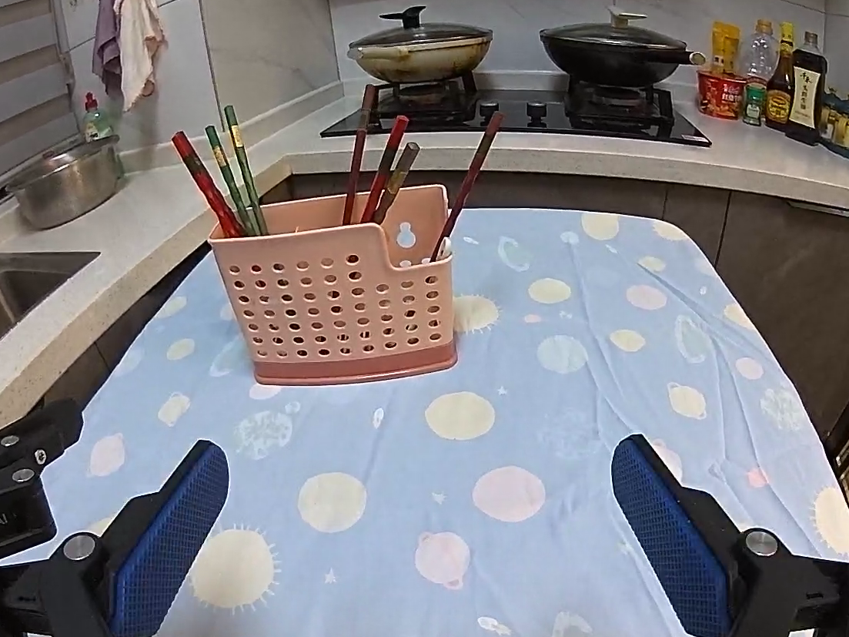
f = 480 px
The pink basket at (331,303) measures 0.18 metres across.
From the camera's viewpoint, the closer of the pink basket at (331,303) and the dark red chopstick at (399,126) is the dark red chopstick.
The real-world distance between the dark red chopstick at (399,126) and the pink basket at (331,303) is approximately 0.15 metres.
